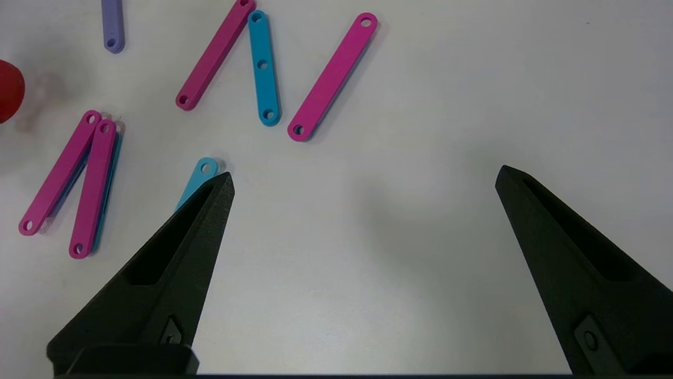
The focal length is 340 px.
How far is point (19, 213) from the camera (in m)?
0.328
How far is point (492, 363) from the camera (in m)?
0.235
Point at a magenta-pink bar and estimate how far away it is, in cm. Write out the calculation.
Position in the image: (106, 128)
Edges: (78, 258), (108, 119)
Size in the image = √((108 - 78)² + (258 - 119)²) = 142 px
True size ≈ 12.8 cm
Distance from the camera = focal length × true size / size in the image = 340 × 12.8 / 142 = 30.6 cm
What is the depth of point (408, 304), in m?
0.253
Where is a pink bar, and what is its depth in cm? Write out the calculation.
Position in the image: (48, 196)
Edges: (24, 235), (97, 112)
Size in the image = √((97 - 24)² + (235 - 112)²) = 143 px
True size ≈ 12.9 cm
Distance from the camera = focal length × true size / size in the image = 340 × 12.9 / 143 = 30.7 cm
